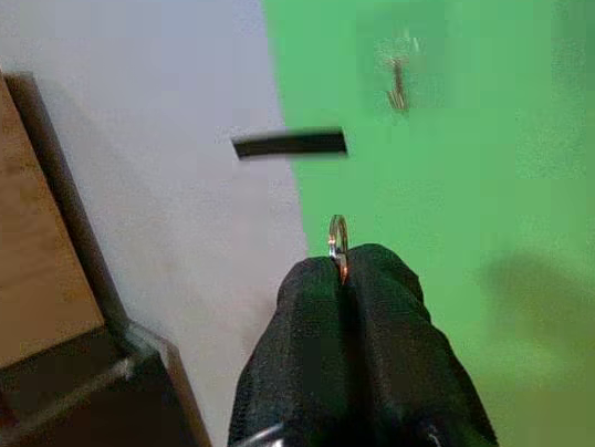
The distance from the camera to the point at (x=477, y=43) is 199 millimetres.
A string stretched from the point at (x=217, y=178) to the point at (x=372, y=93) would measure 185 millimetres.
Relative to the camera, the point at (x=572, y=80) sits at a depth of 179 millimetres.
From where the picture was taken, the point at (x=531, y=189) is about 207 millimetres away.
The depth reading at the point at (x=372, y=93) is 247 millimetres.
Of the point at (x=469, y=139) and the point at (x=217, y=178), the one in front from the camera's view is the point at (x=469, y=139).
